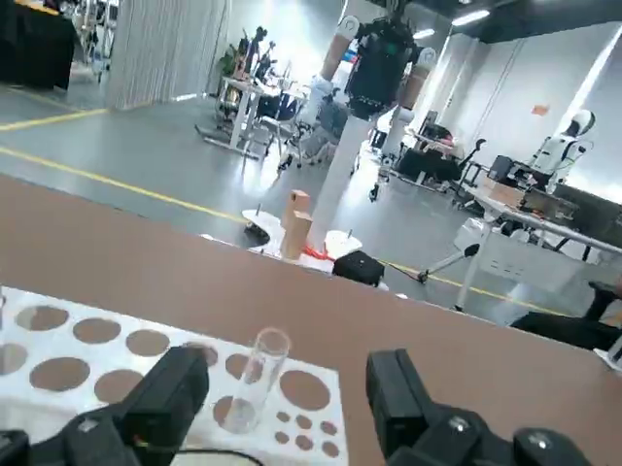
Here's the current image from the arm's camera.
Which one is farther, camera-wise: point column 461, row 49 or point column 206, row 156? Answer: Point column 461, row 49.
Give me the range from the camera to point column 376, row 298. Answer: Roughly 0.56 meters.
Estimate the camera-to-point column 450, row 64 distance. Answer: Roughly 6.30 meters.
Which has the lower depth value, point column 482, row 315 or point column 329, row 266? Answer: Point column 329, row 266.
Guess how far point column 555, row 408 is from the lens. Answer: Roughly 0.46 meters.
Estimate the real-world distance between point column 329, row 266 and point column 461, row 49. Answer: Roughly 5.74 meters.
